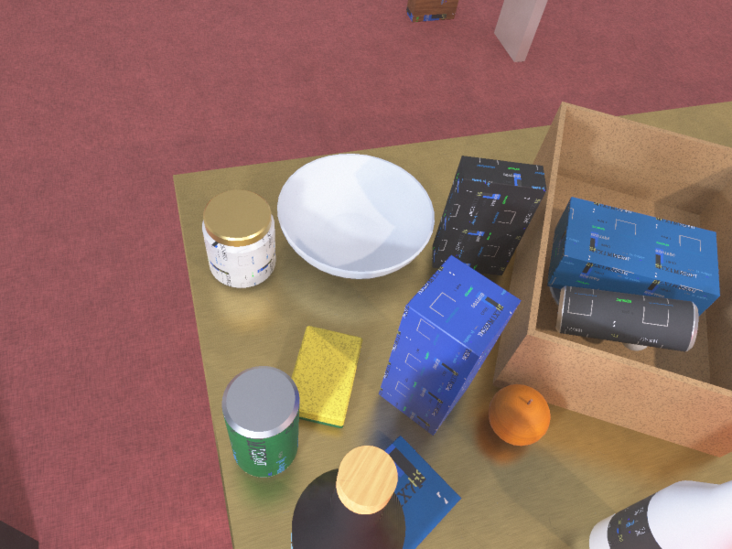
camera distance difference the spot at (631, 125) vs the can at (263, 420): 0.29 m.
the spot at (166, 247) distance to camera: 1.59 m.
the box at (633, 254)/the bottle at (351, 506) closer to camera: The bottle.
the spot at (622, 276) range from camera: 0.65 m.
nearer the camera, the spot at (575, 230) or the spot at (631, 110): The spot at (575, 230).
